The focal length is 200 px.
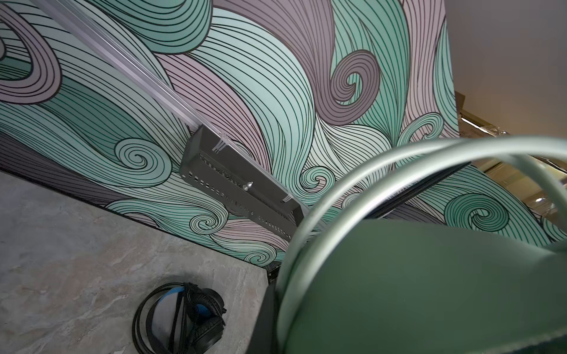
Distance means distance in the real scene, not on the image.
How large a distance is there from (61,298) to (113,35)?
50.0 centimetres

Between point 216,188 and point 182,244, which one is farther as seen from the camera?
point 182,244

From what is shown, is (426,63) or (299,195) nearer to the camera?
(426,63)

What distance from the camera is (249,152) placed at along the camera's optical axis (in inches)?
22.50

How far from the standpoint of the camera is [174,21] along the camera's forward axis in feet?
1.193

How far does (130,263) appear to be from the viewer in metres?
0.544

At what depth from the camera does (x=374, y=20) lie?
42.5 cm

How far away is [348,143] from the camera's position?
0.613 m

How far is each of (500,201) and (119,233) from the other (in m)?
1.168

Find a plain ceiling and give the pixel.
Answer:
(506,46)

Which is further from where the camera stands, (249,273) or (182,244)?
(249,273)

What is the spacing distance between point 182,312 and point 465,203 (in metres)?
0.979

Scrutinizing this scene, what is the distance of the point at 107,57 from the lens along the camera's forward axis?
352 millimetres

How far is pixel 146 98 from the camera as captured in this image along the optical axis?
43.7 centimetres

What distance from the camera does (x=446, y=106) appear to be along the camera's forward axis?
600 mm

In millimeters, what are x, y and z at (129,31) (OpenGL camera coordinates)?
(-272, 257, -361)

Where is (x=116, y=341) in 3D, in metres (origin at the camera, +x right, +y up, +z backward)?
(-0.361, -0.330, -0.440)

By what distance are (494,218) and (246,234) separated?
0.844 m
